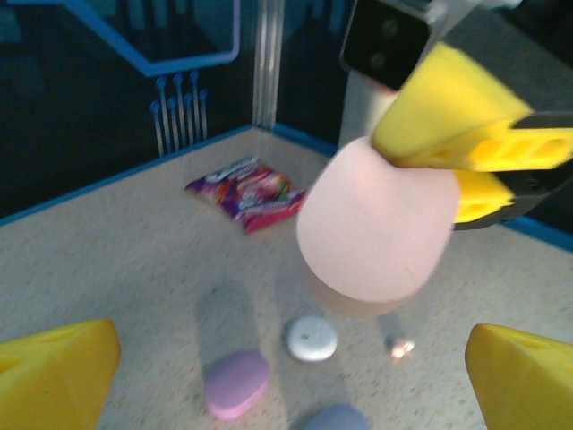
1. I need the actual distance from the point at (337, 176) to the point at (440, 156), not the on-screen one. [inches]
1.2
2. Say how far the point at (347, 264) is from the point at (147, 318). [inches]
12.9
3. In terms of distance from the camera, does the point at (440, 156) exceed the point at (147, 318)?
No
4. Checking: how far is the point at (337, 176) from my camera right now? [inches]
3.9
5. Check which of the point at (338, 299) and the point at (511, 205) is farther from the camera.
point at (511, 205)
6. camera to the point at (255, 255) longer than camera to the pink case at (376, 223)?
Yes
